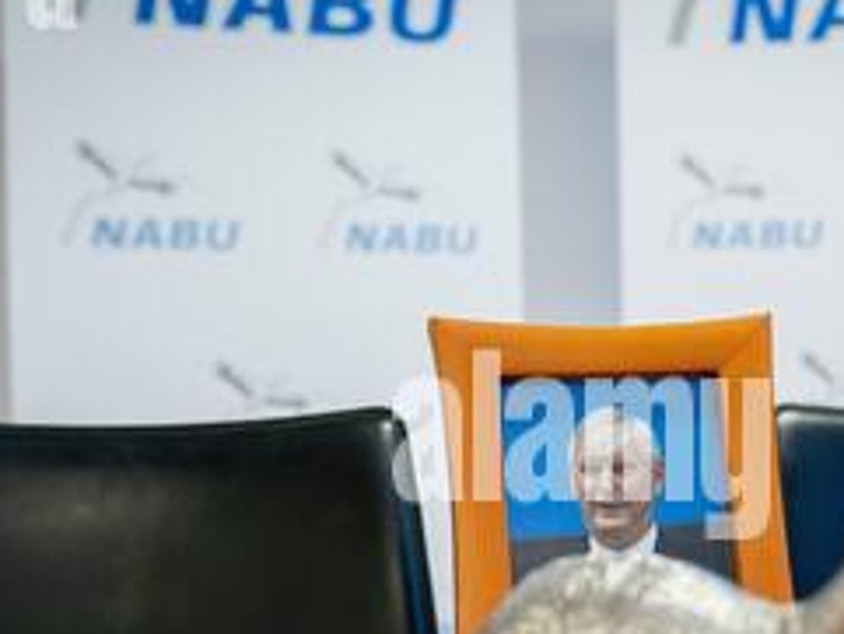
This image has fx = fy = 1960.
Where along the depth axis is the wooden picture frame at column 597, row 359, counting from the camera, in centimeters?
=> 99.2 centimeters
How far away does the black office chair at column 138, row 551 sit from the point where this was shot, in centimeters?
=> 160.1 centimeters
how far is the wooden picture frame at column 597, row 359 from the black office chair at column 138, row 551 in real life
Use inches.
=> 28.4 inches
